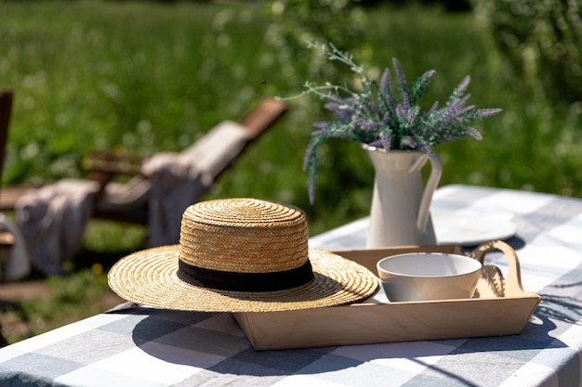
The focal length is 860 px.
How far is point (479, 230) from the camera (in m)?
2.570
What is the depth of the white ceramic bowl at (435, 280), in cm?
185.1
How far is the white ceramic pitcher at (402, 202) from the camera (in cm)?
225.0
